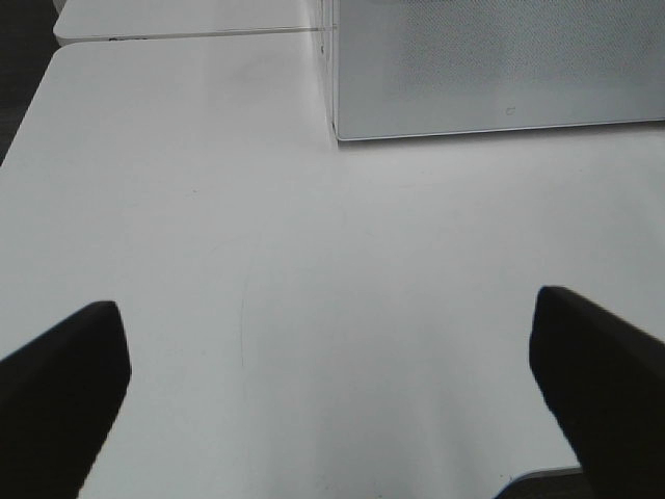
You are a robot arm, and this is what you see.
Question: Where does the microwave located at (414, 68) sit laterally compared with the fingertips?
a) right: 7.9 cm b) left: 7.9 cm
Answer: a

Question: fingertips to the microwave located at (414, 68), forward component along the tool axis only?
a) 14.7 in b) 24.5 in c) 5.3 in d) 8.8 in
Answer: a

